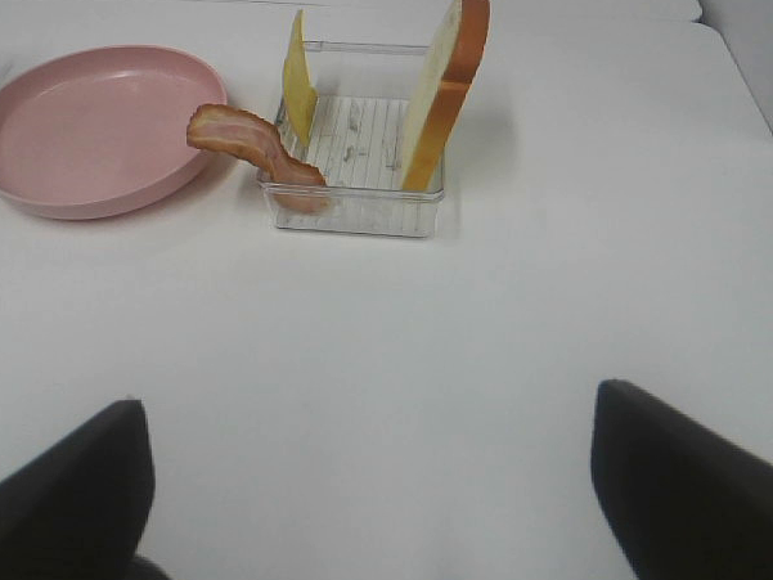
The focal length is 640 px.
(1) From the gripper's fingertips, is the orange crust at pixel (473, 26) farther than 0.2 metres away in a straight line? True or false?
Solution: true
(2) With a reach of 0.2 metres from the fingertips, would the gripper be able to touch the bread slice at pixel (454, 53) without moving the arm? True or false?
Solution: false
